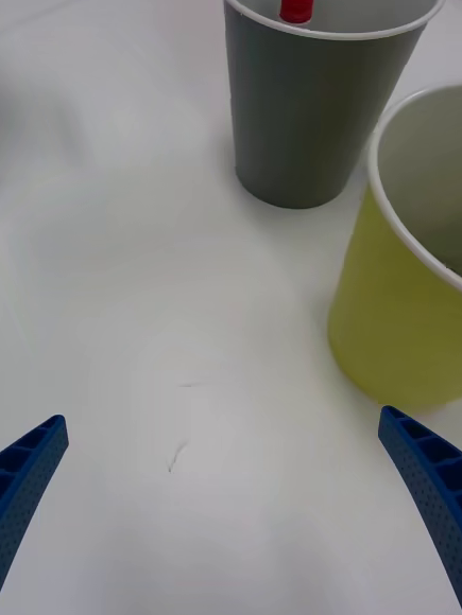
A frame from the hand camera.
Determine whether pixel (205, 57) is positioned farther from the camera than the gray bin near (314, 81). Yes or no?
Yes
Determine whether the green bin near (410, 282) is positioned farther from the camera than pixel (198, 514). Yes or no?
No
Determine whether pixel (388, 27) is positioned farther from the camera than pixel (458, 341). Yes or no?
Yes
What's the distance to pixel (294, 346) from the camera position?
44.2cm
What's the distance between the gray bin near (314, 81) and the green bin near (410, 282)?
22.2cm
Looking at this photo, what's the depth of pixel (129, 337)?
43.0cm
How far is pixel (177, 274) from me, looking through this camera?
47.6cm
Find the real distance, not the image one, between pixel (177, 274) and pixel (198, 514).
25.0cm
